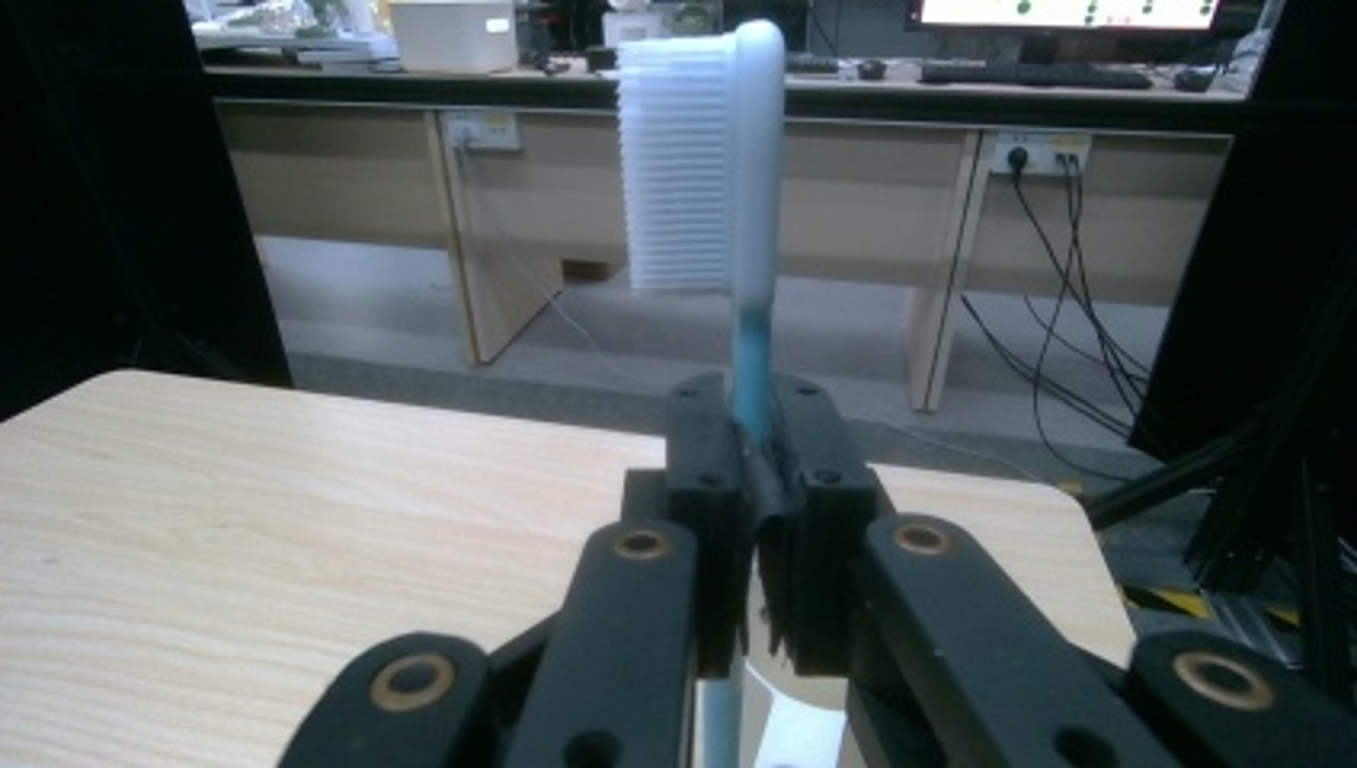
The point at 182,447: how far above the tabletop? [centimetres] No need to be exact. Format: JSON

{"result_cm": 0}

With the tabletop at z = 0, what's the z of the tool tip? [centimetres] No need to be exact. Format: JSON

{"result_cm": 24}

